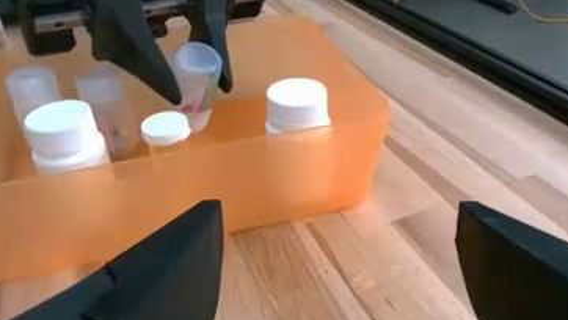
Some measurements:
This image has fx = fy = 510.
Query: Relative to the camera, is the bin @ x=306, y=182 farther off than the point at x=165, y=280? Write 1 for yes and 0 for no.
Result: 1
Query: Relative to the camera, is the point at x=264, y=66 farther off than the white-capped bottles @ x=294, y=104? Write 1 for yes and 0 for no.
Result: 1
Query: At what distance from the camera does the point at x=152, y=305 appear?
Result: roughly 69mm
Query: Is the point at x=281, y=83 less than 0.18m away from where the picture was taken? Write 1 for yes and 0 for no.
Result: 0
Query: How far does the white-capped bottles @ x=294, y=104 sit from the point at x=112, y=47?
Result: roughly 140mm
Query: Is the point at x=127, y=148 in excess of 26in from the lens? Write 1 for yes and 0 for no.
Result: 0
